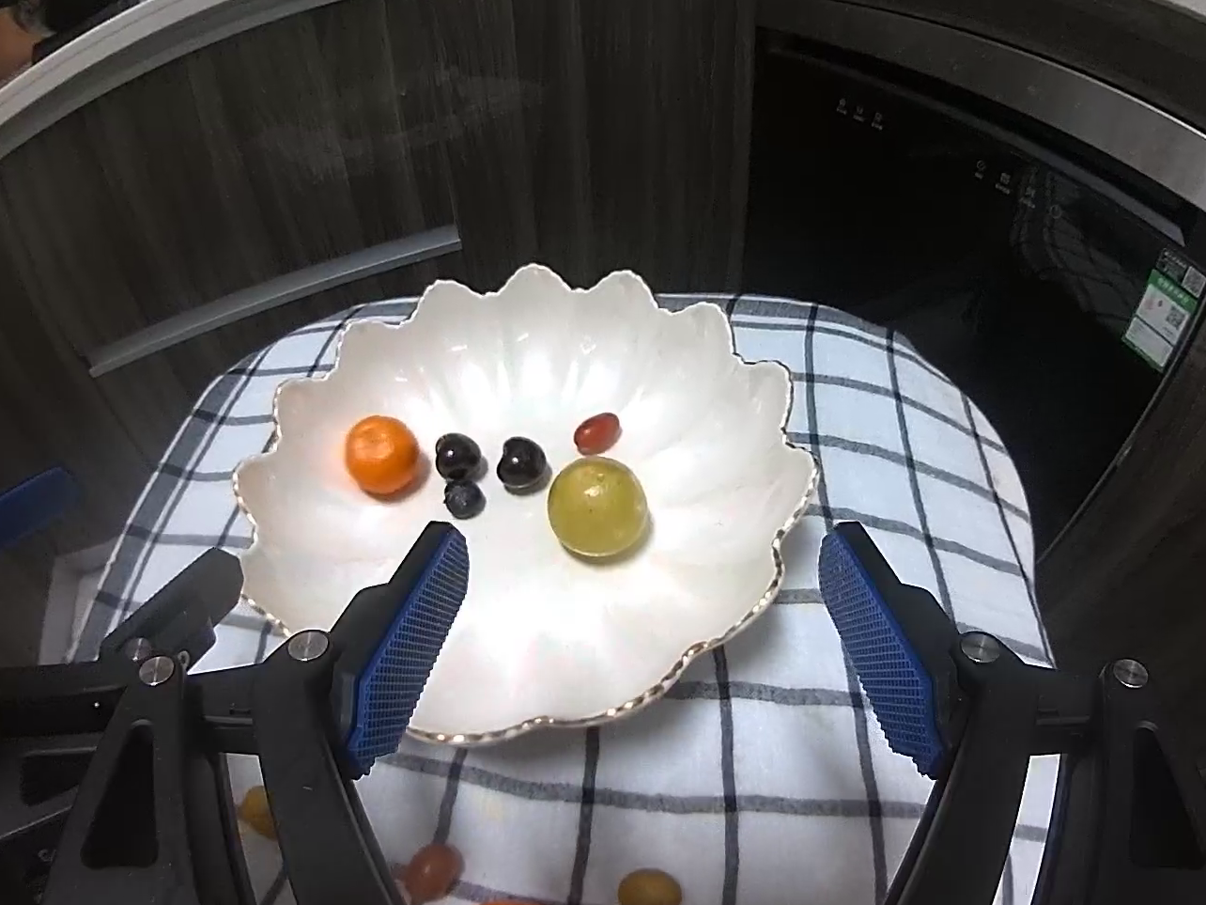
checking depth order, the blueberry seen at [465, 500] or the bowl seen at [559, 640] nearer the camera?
bowl
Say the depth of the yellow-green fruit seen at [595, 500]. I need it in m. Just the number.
0.260
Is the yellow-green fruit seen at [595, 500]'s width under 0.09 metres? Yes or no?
yes
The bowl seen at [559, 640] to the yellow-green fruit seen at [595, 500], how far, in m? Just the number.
0.069
